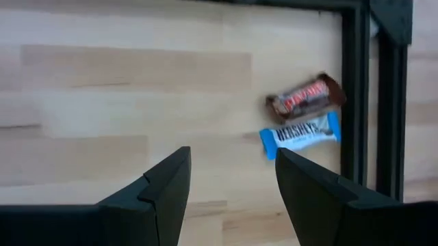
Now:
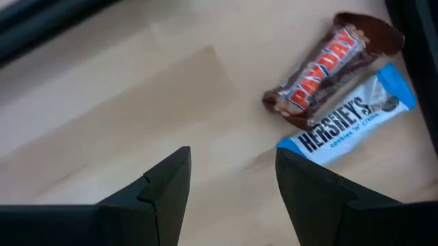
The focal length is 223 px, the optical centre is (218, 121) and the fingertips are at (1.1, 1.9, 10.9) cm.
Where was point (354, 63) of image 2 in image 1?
[321, 100]
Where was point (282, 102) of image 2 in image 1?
[277, 102]
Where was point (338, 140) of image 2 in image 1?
[297, 140]
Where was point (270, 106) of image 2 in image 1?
[268, 102]
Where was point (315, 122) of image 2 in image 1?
[288, 125]
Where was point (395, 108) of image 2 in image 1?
[330, 135]
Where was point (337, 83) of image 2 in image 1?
[308, 108]
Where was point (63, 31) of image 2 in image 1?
out of view
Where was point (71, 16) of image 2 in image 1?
out of view
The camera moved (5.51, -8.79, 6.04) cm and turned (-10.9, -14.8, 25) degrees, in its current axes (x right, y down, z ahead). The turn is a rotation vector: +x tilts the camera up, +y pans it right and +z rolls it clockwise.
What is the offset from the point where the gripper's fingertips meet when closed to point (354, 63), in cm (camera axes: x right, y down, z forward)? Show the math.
Same point in image 1: (321, 100)
Lens distortion: small
With the camera's turn undone = (321, 100) rotated by (10.9, 14.8, -25) degrees = (375, -18)
Parallax in y = -18 - 63 = -81 px
Pixels from centre = -18 - 121 = -139 px
Depth = (focal length * move down - pixels from centre * move ahead) / parallax = (223 * (-8.79) - (-139) * 6.04) / (-81) = (-1960.17 - (-839.56)) / (-81) = -1120.61 / (-81) = 13.8 cm
Right of the camera ≈ 8.6 cm
Down from the camera ≈ -3.6 cm
From the fingertips = (right, down, depth) - fingertips = (8.6, -3.6, 13.8) - (1.1, 1.9, 10.9) = (7.5, -5.5, 2.9) cm
Between the fingers? no
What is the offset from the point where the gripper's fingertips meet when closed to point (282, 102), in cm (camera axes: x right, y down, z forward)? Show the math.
Same point in image 1: (277, 102)
Lens distortion: small
With the camera's turn undone = (277, 102) rotated by (10.9, 14.8, -25) degrees = (321, 14)
Parallax in y = 14 - 102 = -88 px
Pixels from centre = 14 - 121 = -107 px
Depth = (focal length * move down - pixels from centre * move ahead) / parallax = (223 * (-8.79) - (-107) * 6.04) / (-88) = (-1960.17 - (-646.28)) / (-88) = -1313.89 / (-88) = 14.9 cm
Right of the camera = (x - centre x) * depth / focal length = (282 - 218) * 14.9 / 223 = 4.3 cm
Down from the camera = (y - centre y) * depth / focal length = (102 - 121) * 14.9 / 223 = -1.3 cm
From the fingertips = (right, down, depth) - fingertips = (4.3, -1.3, 14.9) - (1.1, 1.9, 10.9) = (3.2, -3.2, 4.0) cm
Between the fingers? no
